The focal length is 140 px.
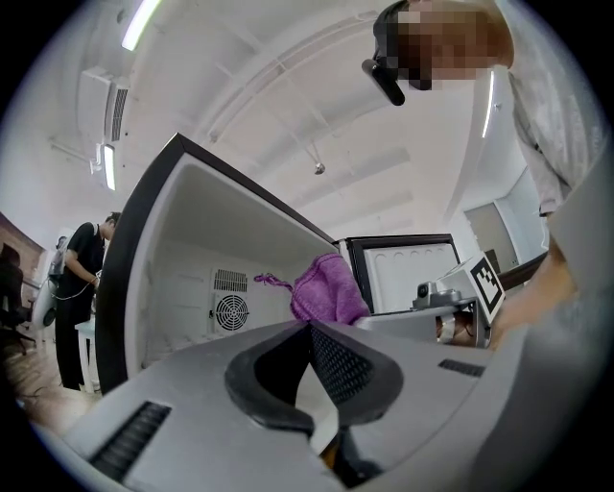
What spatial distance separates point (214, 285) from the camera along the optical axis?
288 millimetres

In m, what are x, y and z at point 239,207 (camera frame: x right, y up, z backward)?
(-0.094, 0.054, -0.189)

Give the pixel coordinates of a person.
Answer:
(82, 280)

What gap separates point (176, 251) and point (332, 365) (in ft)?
1.085

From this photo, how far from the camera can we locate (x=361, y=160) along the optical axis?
2539 millimetres

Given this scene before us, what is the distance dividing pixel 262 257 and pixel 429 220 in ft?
16.374

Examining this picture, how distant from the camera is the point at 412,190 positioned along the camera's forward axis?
2.995 m

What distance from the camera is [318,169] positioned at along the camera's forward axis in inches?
77.55

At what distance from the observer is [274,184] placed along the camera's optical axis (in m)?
2.958

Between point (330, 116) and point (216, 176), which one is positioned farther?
point (330, 116)

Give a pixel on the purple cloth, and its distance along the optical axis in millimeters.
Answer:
[328,287], 134 millimeters

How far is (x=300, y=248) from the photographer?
1.126 feet

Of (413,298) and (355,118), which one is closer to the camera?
(413,298)

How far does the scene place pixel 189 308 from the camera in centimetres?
22.9

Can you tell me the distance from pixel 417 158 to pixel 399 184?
722mm

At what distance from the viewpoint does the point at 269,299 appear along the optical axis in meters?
0.401

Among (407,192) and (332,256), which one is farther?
(407,192)

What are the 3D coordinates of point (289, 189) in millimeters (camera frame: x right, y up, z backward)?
(-396, 1258, -3133)

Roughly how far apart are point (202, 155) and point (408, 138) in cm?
332.9
